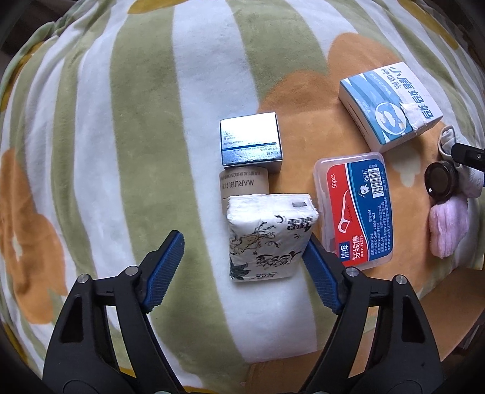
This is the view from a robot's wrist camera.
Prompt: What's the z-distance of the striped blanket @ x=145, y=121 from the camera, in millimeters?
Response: About 153 millimeters from the camera.

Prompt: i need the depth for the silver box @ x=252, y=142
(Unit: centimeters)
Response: I'd say 11.8 centimeters.

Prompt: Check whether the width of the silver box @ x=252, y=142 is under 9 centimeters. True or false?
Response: True

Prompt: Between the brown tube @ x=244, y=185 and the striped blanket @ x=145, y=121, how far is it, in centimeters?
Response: Best guess: 11.6 centimeters.

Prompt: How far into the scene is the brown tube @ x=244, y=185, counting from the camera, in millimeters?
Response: Depth: 119 millimeters.

